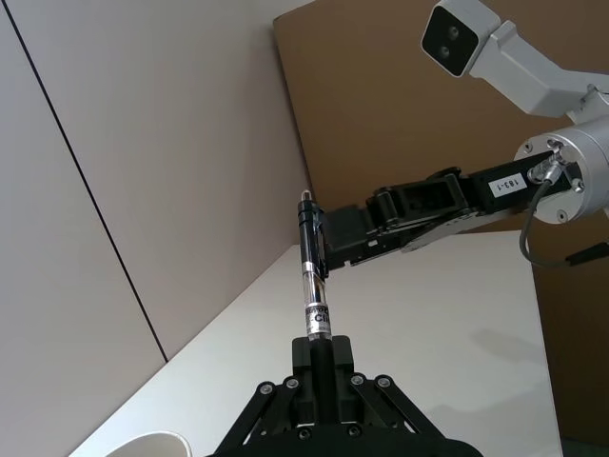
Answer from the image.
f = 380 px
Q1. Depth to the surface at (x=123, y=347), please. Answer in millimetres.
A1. 516 millimetres.

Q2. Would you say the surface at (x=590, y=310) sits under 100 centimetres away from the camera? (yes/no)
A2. Yes.

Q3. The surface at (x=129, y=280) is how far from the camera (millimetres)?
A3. 536 millimetres.

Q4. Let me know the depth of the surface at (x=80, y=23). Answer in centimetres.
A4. 48.7 centimetres.

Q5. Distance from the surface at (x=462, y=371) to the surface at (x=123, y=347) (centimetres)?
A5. 44.2 centimetres.

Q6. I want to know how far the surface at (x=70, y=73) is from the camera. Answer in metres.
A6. 0.476 metres.

